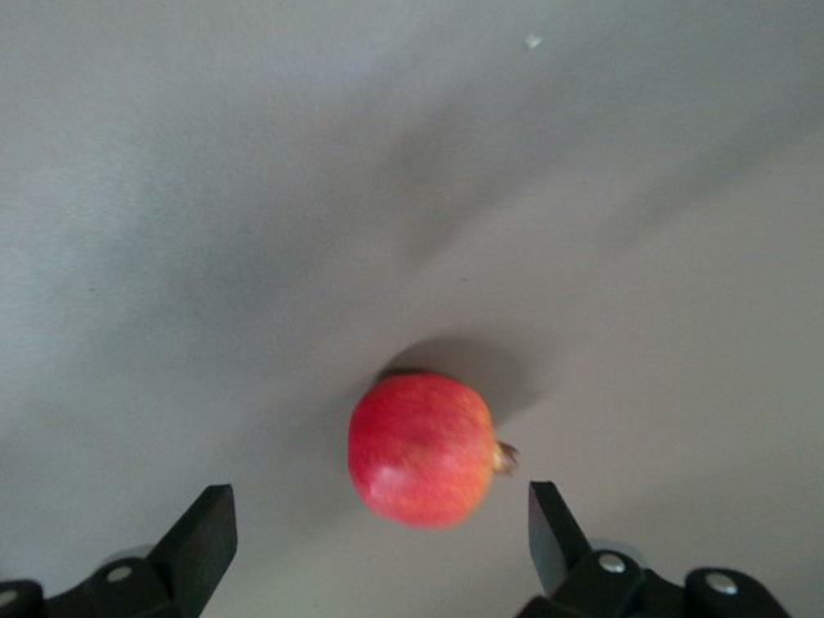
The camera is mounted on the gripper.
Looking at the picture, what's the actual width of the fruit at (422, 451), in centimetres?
7.8 cm.
